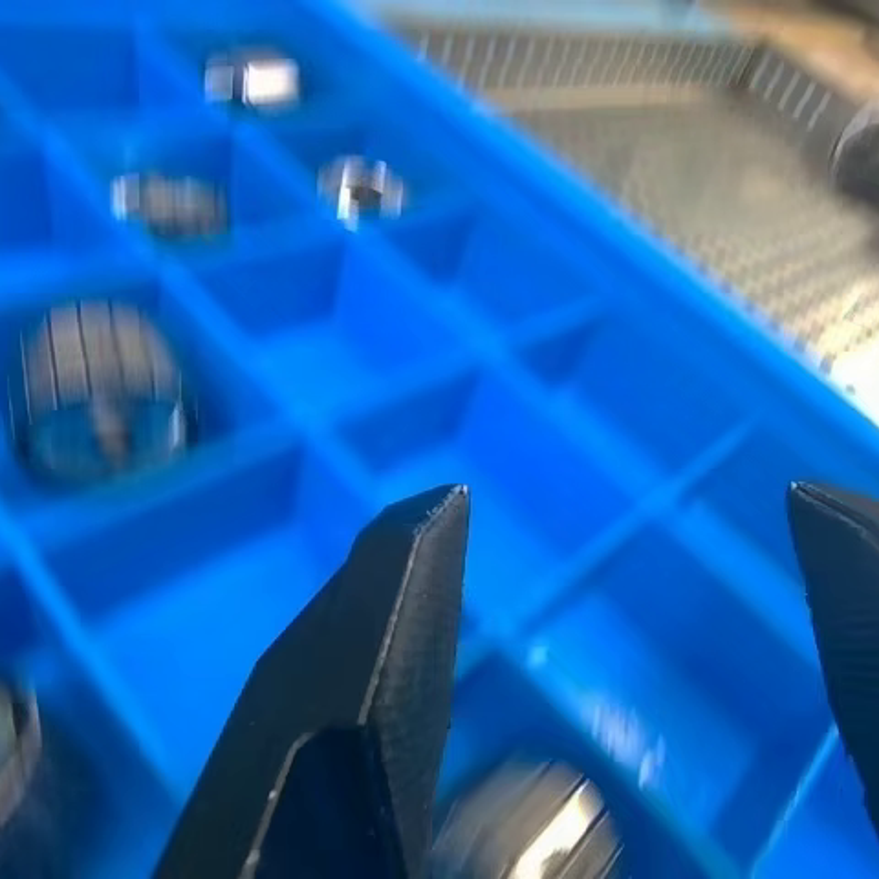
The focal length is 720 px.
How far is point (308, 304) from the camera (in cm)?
19.4
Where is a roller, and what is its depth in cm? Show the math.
Pixel: (520, 828)
Edge pixels: (447, 817), (612, 817)
Span in the image = 612 - 447 = 165 px
Real span ~ 2.6 cm
Depth = focal length * real span / span in the image = 720 * 2.6 / 165 = 11.3 cm
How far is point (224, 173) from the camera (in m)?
0.204
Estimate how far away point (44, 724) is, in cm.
9.7
